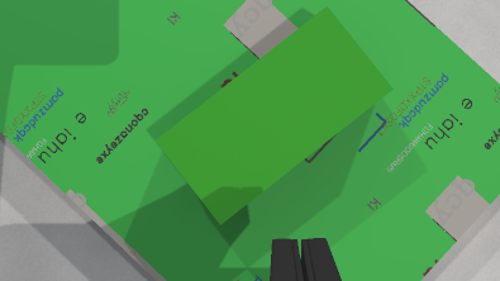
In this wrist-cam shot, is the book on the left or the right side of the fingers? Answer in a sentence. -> To bring the tool in line with the book, nudge it left.
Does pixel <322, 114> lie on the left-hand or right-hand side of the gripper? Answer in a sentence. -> For alignment with pixel <322, 114>, the direction of travel is right.
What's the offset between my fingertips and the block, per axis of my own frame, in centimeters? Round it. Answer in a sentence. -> The fingertips will meet the block after a gripper-frame move of 0 cm left, 2 cm up and 5 cm forward.
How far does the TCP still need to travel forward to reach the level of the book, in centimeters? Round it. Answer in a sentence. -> To be level with the book, the gripper must still advance 8 cm.
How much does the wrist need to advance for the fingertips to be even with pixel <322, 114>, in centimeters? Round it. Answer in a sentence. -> Along the tool axis, pixel <322, 114> sits beyond the tool tip by 4 cm.
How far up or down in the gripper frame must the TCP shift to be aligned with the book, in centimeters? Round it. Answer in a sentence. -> In gripper coordinates, the vertical delta from the gripper's pointing axis to the book is 4 cm up.
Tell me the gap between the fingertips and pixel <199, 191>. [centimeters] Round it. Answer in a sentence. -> Measured at the fingertips, my distance to pixel <199, 191> is 5 cm.
